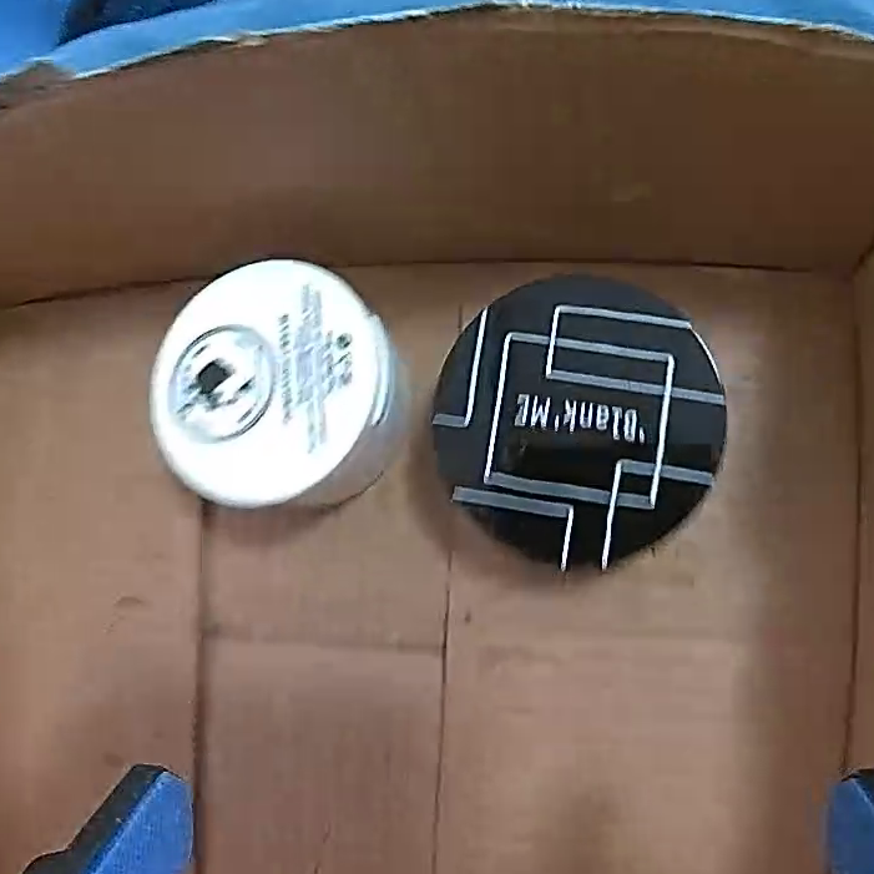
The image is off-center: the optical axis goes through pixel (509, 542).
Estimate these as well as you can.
(1) Express the location of the white jar relative to the camera as a 3D vector in m, with the axes being x right, y up, z backward.
Solution: [-0.059, 0.045, -0.191]
